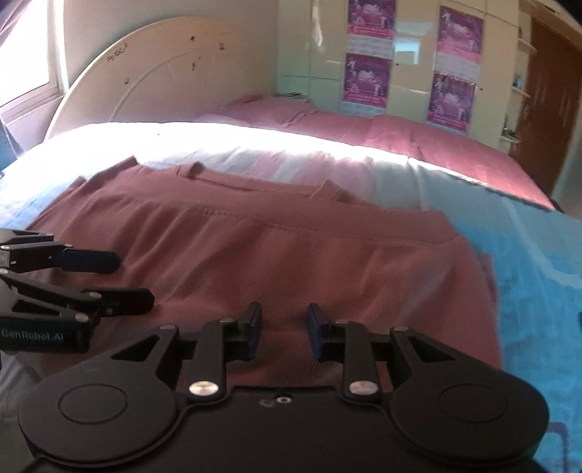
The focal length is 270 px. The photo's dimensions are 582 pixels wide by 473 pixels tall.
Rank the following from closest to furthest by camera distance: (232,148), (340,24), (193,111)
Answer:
(232,148)
(193,111)
(340,24)

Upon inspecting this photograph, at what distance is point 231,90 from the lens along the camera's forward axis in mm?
1495

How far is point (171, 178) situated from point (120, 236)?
10.6cm

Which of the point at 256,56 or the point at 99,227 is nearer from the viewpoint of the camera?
the point at 99,227

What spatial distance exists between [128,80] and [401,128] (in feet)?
4.414

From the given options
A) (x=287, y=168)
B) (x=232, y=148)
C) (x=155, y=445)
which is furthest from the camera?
(x=232, y=148)

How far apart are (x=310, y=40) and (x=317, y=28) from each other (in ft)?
0.449

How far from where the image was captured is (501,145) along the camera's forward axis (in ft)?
5.982

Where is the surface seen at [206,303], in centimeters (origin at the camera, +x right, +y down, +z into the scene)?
(-4.7, 3.2, 15.1)

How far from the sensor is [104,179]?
0.950ft

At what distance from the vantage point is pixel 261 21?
1494 mm

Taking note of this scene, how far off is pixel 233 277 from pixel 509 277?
10.42 inches

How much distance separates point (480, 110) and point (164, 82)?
234.5 cm

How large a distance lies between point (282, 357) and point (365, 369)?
0.075 metres

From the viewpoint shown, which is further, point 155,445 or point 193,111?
point 193,111

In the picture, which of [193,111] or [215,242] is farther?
[193,111]

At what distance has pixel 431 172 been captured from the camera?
0.360m

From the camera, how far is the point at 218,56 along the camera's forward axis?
1.242 meters

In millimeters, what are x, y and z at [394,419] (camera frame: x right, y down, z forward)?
(23, 36, 46)

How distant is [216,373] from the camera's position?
6.3cm

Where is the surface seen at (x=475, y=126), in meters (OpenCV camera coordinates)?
(1.633, -1.070, 1.743)

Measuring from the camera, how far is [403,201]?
0.977 ft

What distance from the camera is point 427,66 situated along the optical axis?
5.252 ft
